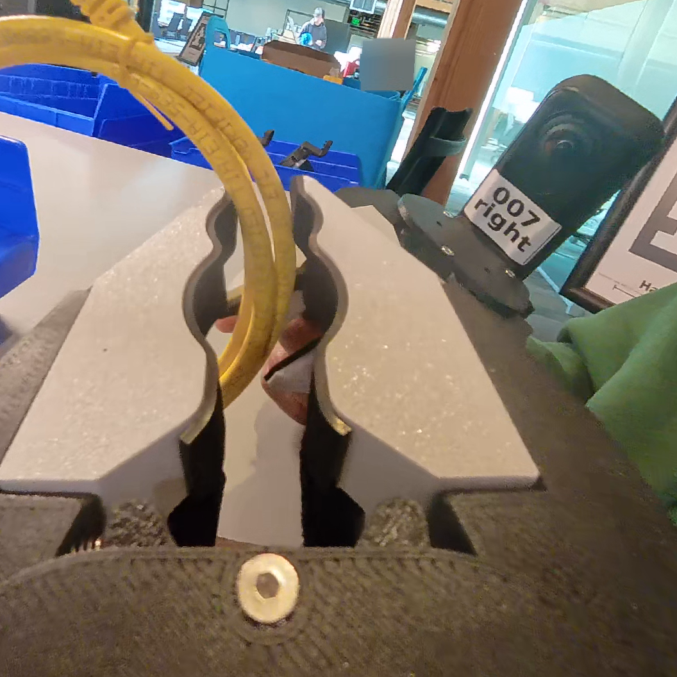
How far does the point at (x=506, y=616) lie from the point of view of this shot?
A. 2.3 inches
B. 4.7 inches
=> A
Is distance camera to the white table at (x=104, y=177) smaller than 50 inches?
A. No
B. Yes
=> B
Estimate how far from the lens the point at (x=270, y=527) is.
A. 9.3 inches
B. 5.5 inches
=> A
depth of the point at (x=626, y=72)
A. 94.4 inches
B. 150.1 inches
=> B
